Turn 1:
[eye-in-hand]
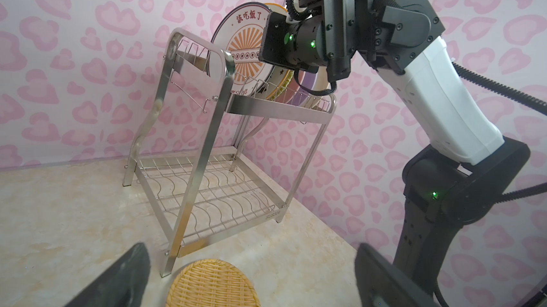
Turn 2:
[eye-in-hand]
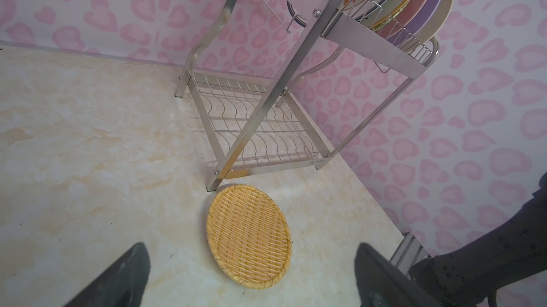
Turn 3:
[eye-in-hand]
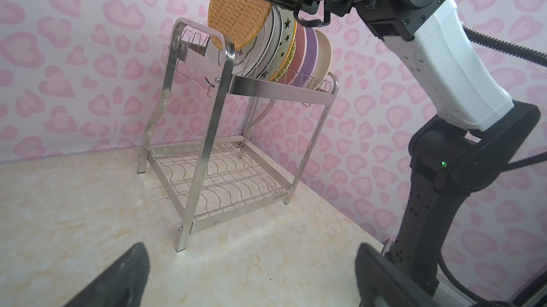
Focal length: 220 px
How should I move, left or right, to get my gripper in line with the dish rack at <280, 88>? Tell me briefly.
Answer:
Easy: right.
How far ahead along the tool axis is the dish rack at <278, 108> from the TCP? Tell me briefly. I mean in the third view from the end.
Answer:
Estimated 31.7 centimeters.
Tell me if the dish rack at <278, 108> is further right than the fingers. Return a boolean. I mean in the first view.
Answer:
true
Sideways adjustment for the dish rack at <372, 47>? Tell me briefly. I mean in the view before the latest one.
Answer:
Looks like 18.1 centimeters right.
